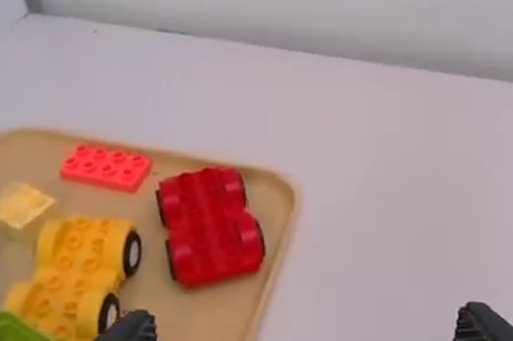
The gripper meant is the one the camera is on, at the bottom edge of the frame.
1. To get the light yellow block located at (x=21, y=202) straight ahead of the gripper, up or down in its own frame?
Down
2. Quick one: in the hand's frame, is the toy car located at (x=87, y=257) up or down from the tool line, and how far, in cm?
Down 14.6 centimeters
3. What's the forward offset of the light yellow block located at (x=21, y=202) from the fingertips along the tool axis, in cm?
25.4 centimeters
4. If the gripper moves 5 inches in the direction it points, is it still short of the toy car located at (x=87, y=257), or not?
Yes
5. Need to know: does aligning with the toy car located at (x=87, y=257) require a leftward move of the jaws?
Yes
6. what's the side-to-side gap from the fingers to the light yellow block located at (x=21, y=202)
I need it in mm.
Left 199 millimeters
